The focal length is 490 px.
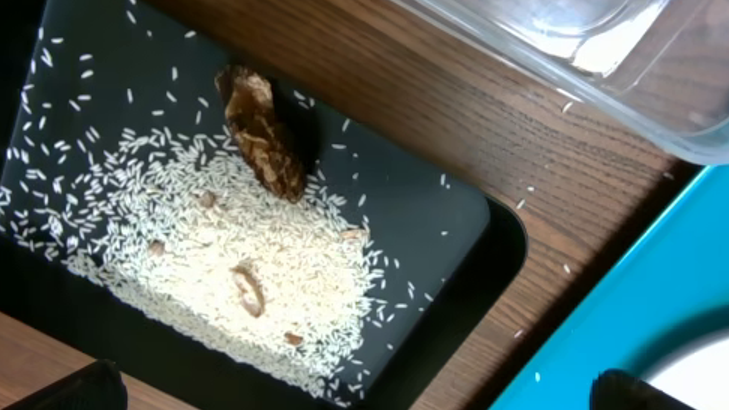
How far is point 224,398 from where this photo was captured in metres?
0.290

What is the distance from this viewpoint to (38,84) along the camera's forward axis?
10.10 inches

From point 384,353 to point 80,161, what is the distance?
0.207 m

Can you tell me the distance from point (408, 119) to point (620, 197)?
115 mm

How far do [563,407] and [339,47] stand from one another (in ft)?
0.812

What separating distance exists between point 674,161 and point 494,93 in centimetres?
9.6

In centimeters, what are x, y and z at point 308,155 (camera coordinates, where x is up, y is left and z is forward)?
(2.6, 2.9, 25.5)

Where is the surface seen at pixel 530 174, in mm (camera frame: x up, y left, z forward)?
(15, -85, 250)

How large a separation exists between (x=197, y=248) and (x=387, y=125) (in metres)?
0.130

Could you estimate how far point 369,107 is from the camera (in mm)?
246

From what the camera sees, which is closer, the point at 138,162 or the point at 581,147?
the point at 581,147

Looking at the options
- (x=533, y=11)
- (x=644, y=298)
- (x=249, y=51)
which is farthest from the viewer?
(x=644, y=298)

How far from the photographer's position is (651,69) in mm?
227

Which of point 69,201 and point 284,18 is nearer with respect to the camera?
point 284,18

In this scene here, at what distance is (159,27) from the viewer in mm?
240

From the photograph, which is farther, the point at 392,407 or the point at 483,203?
the point at 392,407

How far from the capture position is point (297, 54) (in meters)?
0.240

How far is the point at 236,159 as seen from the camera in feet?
0.850

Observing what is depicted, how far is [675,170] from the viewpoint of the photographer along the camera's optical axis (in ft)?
0.793

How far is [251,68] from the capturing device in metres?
0.235

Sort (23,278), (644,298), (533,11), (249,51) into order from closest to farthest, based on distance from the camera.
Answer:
1. (533,11)
2. (249,51)
3. (644,298)
4. (23,278)

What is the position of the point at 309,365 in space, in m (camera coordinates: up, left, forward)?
(-0.100, 0.034, 0.301)

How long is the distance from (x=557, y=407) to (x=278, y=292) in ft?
0.605
